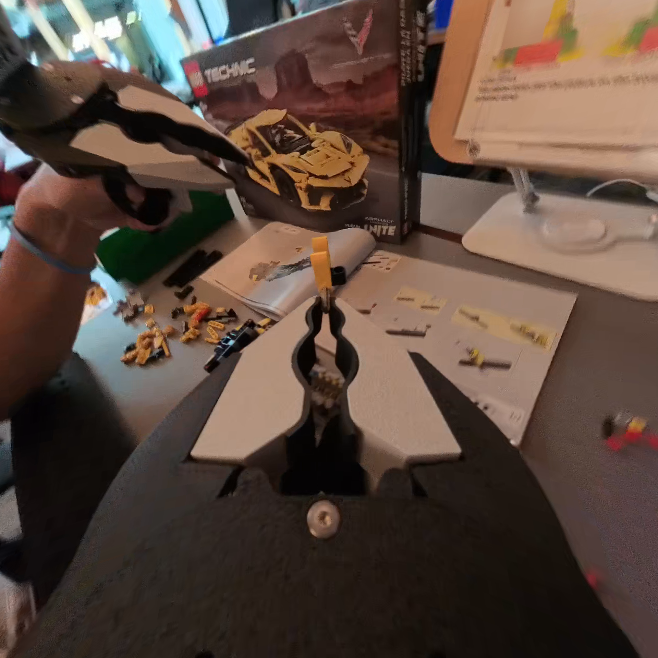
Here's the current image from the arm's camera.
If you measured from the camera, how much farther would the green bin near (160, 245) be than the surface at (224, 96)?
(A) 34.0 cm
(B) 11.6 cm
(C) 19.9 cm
B
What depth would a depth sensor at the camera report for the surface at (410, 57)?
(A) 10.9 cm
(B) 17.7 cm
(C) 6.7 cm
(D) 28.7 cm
D
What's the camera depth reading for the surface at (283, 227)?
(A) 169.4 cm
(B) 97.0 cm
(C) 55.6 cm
C
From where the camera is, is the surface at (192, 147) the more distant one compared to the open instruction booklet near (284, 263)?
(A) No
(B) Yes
A
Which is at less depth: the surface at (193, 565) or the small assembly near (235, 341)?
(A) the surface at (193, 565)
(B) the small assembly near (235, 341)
A
